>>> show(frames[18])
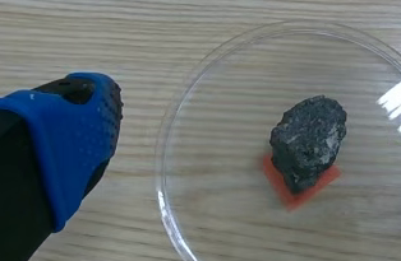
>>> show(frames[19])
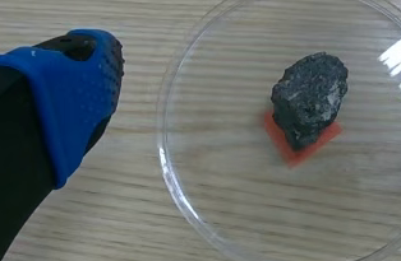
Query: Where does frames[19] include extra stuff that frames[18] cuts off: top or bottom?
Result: bottom
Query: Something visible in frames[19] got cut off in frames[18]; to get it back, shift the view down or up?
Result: down
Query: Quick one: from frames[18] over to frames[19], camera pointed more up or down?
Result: down
